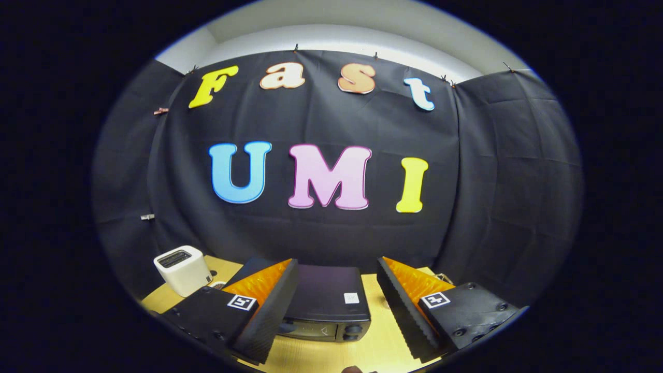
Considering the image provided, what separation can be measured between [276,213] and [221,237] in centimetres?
39.0

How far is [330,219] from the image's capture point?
2.660ft

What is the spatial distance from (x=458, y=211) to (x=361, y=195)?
2.144 ft

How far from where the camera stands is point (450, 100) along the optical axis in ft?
2.629

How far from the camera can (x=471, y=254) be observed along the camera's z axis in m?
0.730

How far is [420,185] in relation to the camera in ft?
2.777

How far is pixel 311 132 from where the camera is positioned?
0.750 metres

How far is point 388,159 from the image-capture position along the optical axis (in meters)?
0.808

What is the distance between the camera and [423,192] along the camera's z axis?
0.854 metres

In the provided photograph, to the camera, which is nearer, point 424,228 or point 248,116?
point 248,116

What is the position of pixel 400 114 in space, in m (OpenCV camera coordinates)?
(0.349, -0.494, 0.785)

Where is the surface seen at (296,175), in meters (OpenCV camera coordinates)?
(-0.185, -0.093, 0.765)

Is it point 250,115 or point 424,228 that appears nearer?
point 250,115

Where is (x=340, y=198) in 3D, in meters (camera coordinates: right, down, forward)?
(0.019, 0.029, 0.802)

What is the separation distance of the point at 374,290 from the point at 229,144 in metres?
0.994

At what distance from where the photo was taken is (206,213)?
2.397 ft

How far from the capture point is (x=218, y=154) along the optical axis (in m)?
0.703

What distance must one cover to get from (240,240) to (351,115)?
3.077 ft

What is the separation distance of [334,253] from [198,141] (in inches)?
41.08

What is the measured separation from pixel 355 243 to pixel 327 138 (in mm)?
618
